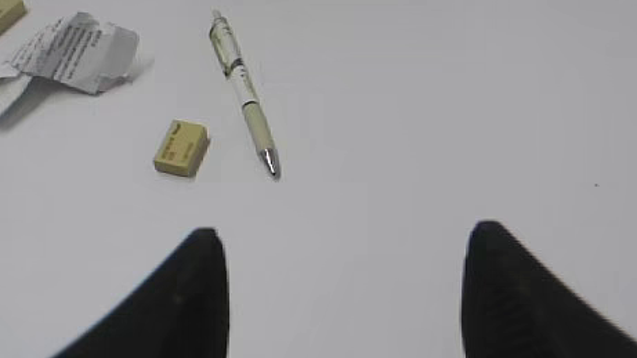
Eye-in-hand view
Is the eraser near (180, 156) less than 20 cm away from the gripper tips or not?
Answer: no
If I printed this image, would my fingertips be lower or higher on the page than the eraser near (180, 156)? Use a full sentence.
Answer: In the image, the fingertips appear lower than the eraser near (180, 156).
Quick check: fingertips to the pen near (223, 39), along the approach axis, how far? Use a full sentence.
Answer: Along the gripper's pointing direction, the pen near (223, 39) lies ahead of the fingertips by 35.0 cm.
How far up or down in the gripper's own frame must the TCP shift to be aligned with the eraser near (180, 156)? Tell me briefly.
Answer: The gripper should go 10.3 cm down.
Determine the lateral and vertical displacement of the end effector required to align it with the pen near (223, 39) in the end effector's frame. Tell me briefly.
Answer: Go 8.0 cm to the left and 5.9 cm down.
